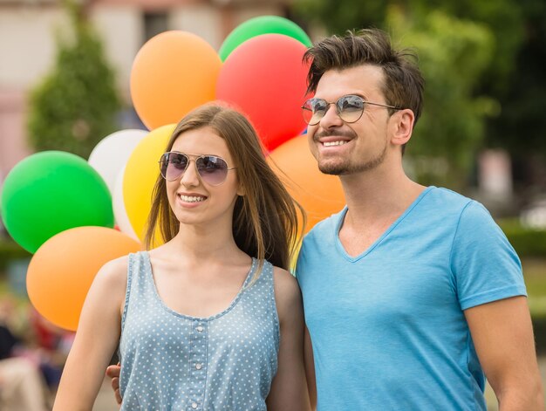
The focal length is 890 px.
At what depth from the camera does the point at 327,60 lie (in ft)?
9.36

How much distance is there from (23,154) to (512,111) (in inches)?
533

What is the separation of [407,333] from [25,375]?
668cm

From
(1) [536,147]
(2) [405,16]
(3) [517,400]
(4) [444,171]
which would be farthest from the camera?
(1) [536,147]

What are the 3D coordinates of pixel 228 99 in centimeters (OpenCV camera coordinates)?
(-19, -45, 375)

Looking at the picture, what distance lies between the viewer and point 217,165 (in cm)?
281

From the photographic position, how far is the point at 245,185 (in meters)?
2.94

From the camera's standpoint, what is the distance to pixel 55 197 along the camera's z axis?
369cm

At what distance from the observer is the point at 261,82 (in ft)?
12.3

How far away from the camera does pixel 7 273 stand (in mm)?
19391

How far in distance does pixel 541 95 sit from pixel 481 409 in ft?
68.7

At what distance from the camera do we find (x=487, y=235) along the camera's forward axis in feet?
8.27

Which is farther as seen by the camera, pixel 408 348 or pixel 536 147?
pixel 536 147

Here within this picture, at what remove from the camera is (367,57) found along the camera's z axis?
280cm

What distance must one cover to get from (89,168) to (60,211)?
0.81 feet

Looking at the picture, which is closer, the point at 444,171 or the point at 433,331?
the point at 433,331

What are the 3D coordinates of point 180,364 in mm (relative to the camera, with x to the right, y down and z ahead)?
(-276, 476, 2658)

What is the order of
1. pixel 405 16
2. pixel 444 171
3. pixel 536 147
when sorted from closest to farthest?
pixel 444 171 < pixel 405 16 < pixel 536 147

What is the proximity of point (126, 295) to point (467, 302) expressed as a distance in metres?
1.01

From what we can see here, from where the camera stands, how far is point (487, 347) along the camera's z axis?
2.52 m

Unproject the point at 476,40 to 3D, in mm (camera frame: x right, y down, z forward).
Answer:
(3377, -2733, 14711)

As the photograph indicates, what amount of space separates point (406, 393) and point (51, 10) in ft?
81.5
